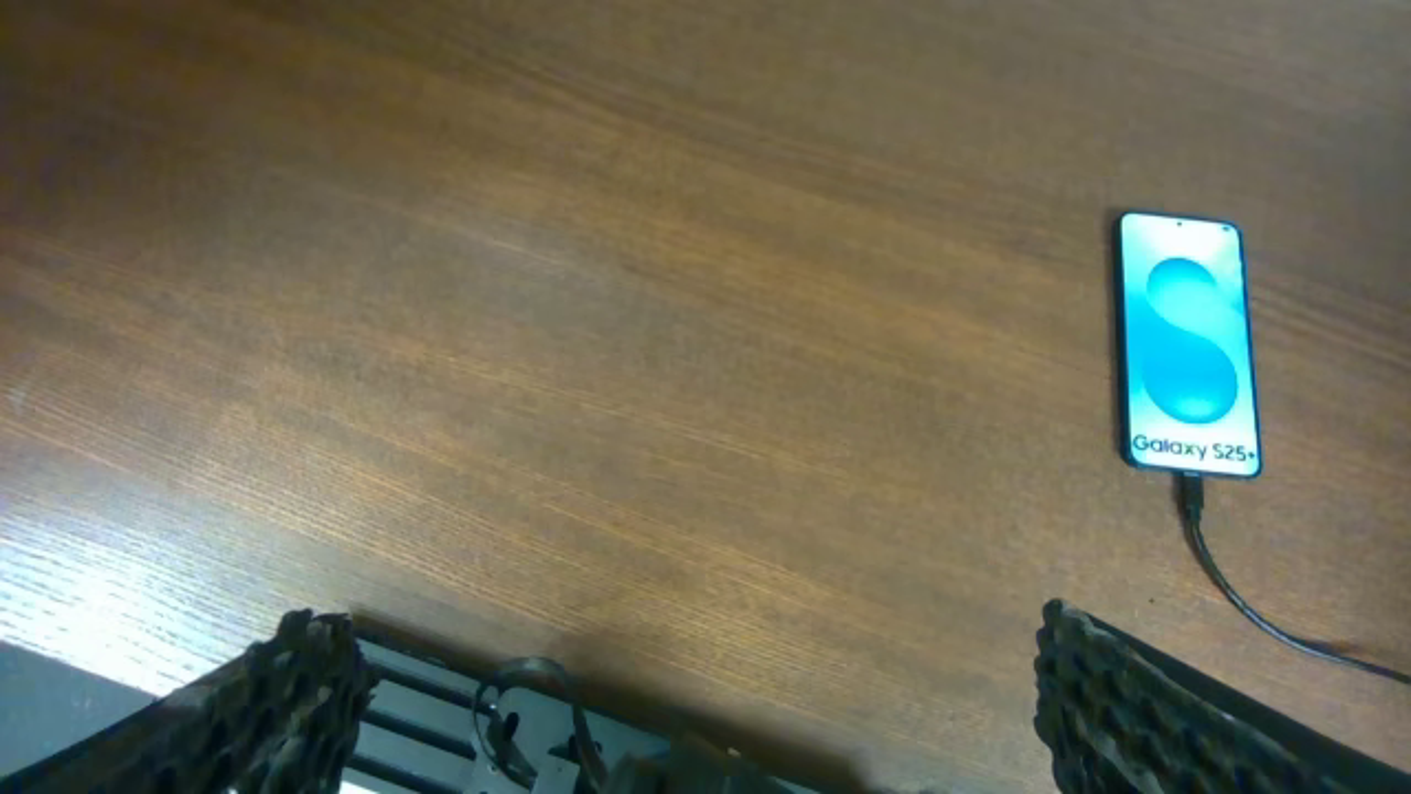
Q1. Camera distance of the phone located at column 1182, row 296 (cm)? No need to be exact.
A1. 42cm.

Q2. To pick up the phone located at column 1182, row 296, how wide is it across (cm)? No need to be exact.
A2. 8cm.

